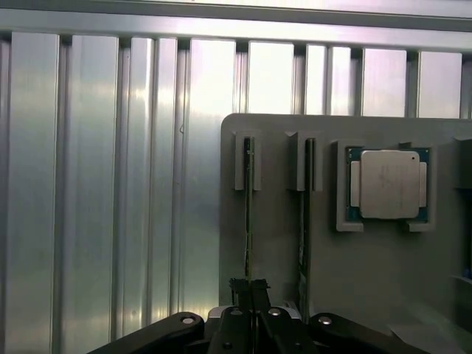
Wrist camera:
Can you estimate how wide the CPU chip actually is? Use centimeters. Tell me briefly.
Answer: The CPU chip is roughly 5.0 cm across.
How far does the camera sit from the CPU chip? Use centimeters. Use a full sentence.
Answer: As far as I can tell, the CPU chip is 18.0 cm from the camera.
